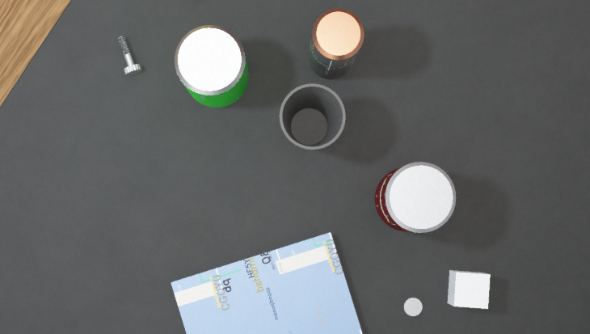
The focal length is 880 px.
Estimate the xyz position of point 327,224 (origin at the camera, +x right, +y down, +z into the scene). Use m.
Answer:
(0.038, 0.067, 1.017)

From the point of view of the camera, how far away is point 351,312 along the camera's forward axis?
99.7 centimetres

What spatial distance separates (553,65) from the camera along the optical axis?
1.033 m

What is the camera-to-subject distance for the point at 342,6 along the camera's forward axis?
3.388 feet

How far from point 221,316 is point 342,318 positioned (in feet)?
0.449

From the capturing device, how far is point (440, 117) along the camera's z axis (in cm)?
102.7

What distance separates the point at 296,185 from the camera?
1019 mm

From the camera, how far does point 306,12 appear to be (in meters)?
1.031

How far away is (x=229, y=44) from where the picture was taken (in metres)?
0.916

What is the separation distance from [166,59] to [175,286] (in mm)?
263

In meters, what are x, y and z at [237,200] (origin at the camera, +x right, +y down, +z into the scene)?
(-0.067, 0.039, 1.017)

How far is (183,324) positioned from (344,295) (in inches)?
7.31

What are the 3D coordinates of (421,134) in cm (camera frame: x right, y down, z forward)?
(14.8, -3.8, 102.5)

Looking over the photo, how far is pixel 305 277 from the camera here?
99.9cm

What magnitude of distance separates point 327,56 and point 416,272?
0.936ft

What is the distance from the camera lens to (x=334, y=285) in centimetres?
99.9

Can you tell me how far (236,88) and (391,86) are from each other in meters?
0.195

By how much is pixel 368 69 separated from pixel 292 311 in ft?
0.967
